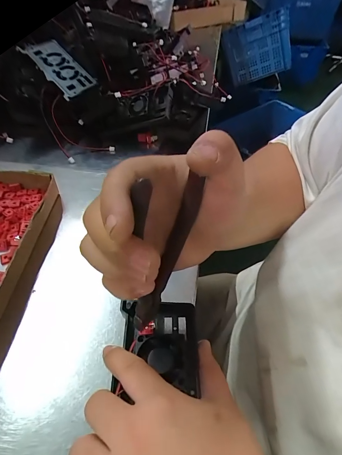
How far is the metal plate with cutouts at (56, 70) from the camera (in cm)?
47.0
